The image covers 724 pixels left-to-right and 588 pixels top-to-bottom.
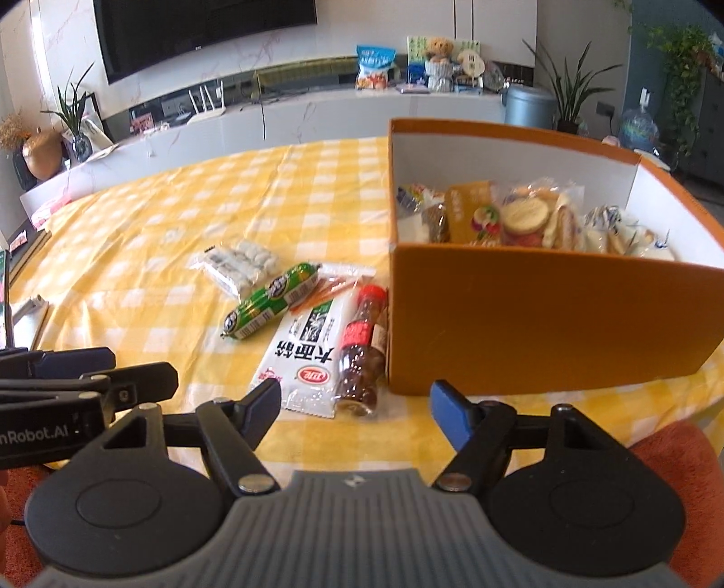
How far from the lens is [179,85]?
140.5 centimetres

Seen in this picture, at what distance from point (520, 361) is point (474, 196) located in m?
0.117

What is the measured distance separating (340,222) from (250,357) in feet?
0.622

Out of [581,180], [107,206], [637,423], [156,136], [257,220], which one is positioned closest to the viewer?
[637,423]

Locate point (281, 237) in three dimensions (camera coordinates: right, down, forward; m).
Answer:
(-0.083, -0.074, 0.357)

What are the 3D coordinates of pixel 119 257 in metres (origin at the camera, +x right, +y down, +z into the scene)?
(-0.317, -0.063, 0.368)

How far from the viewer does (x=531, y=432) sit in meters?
0.078

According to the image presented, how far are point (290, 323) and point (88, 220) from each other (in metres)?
0.545

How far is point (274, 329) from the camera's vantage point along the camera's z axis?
0.261 meters

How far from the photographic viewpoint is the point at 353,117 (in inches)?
56.07

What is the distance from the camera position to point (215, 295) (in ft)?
0.978

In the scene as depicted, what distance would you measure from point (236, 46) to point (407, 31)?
34.77 inches

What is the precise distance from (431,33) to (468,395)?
6.038 feet

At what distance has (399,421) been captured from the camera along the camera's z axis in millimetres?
201

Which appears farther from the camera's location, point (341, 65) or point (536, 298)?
point (341, 65)

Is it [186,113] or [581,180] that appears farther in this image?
[186,113]

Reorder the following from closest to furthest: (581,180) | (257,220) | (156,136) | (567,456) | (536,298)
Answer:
1. (567,456)
2. (536,298)
3. (581,180)
4. (257,220)
5. (156,136)

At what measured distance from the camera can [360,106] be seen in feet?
4.550

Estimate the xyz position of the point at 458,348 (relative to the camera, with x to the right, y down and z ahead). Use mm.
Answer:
(54, 23, 175)

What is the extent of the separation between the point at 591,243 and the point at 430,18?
1705mm

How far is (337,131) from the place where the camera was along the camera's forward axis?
1470mm

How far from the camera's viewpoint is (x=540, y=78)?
140.5 centimetres

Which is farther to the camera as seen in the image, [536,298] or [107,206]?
[107,206]
